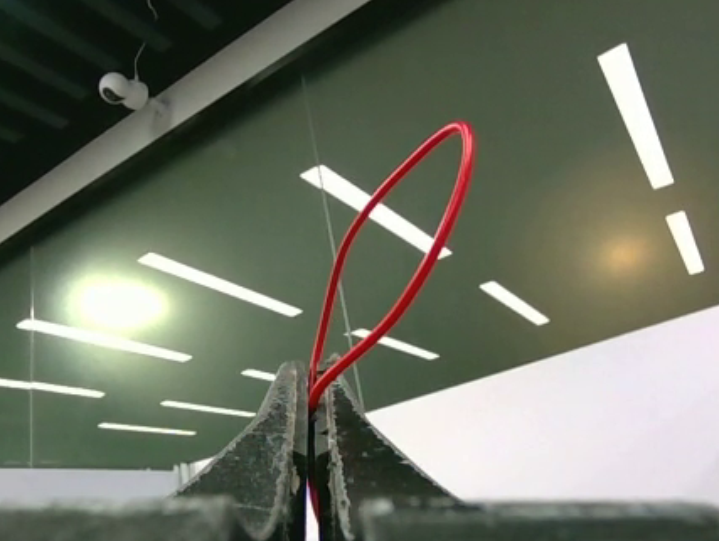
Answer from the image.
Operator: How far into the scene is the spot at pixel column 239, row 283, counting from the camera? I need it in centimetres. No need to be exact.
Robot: about 163 cm
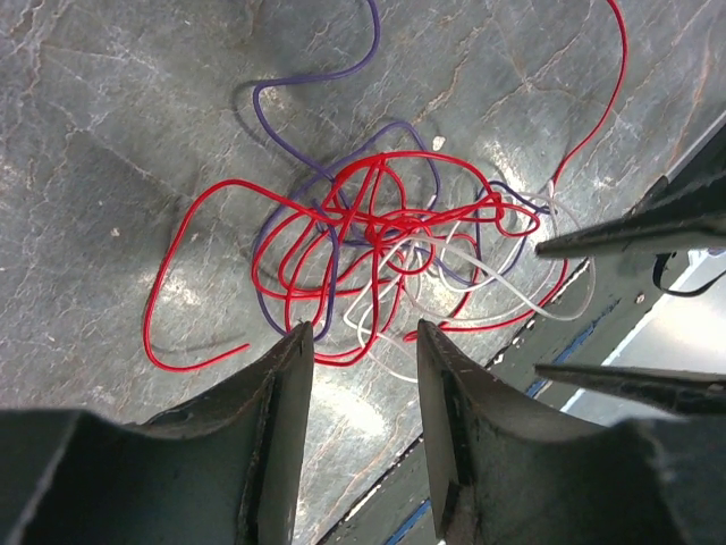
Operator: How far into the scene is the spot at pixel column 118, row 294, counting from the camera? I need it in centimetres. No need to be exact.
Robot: about 16 cm
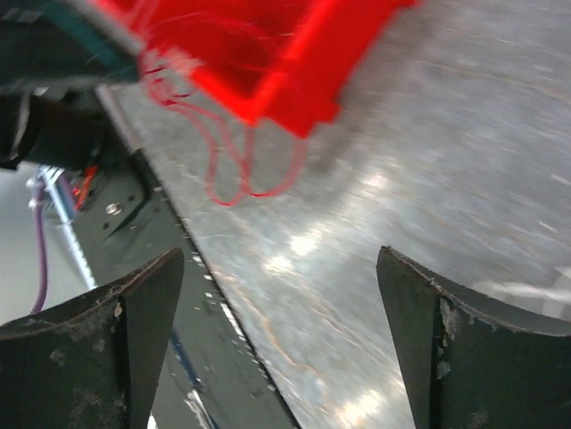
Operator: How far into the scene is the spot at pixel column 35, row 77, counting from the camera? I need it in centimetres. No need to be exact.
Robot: about 13 cm
